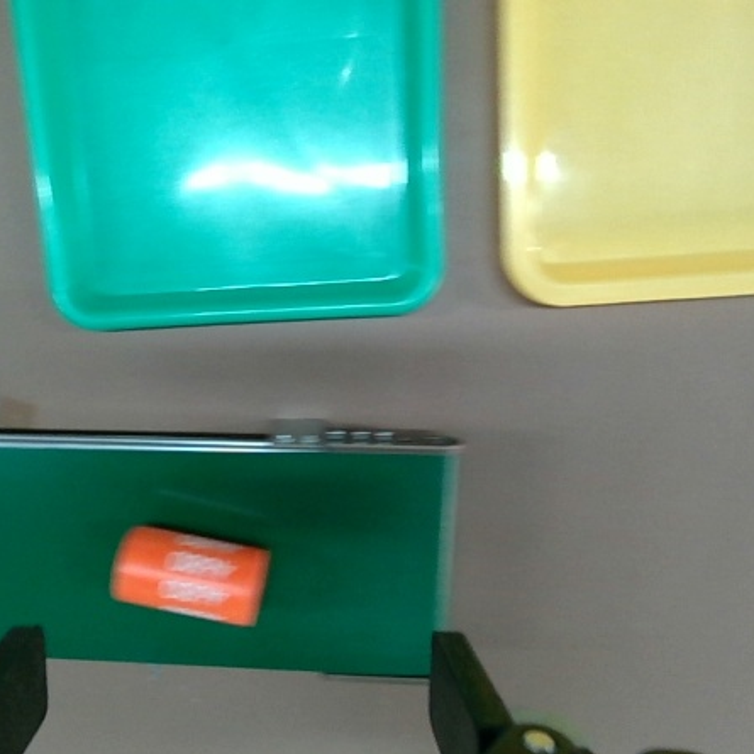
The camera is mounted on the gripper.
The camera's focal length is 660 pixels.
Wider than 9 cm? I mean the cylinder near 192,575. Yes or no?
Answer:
no
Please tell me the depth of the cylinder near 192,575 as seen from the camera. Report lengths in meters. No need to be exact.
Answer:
The depth is 0.39 m.
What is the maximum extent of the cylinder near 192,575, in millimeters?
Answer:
About 90 mm.
